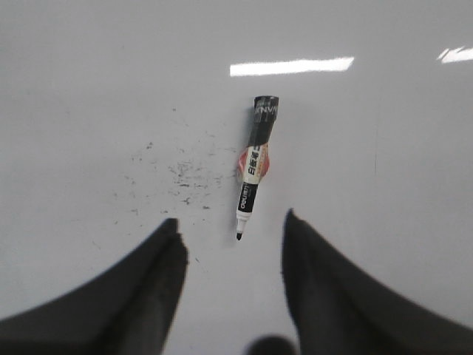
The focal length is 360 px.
Question: Say whether the marker is left of the gripper. (yes/no)
Answer: No

Question: How far away does the marker sit from the point where this was shot?
Answer: 32.4 cm

